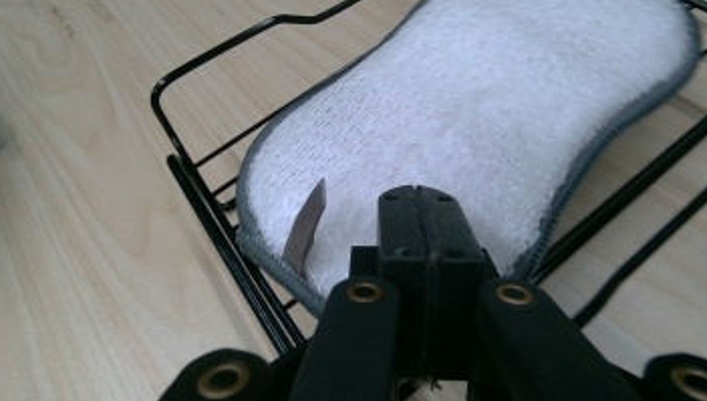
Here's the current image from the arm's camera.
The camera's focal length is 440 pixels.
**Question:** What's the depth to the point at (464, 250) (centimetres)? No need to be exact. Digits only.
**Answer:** 8

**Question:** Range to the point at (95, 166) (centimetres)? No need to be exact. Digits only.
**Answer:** 22

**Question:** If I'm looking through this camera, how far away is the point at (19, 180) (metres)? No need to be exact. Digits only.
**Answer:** 0.23

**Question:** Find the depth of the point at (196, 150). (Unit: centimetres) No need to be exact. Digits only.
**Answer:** 22

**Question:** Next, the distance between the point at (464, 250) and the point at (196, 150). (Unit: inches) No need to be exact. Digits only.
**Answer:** 7

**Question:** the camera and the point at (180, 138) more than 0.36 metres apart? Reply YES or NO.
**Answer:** NO

